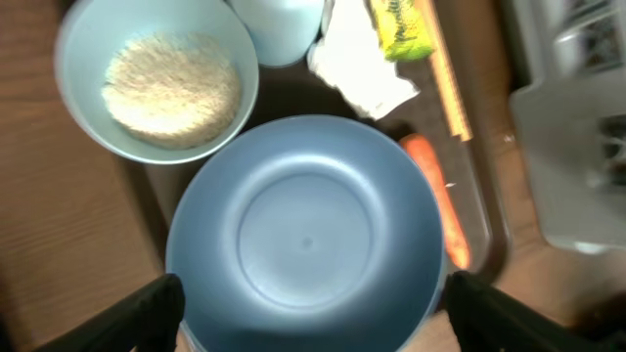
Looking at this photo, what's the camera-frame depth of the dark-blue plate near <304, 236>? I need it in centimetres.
27.2

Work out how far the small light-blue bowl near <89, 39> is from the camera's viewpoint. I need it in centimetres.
20.2

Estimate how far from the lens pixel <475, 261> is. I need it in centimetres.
30.9

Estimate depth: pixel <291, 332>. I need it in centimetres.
26.8

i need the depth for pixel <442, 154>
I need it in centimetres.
29.6

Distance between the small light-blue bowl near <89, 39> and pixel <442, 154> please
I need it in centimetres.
28.8

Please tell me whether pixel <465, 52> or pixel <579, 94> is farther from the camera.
pixel <465, 52>

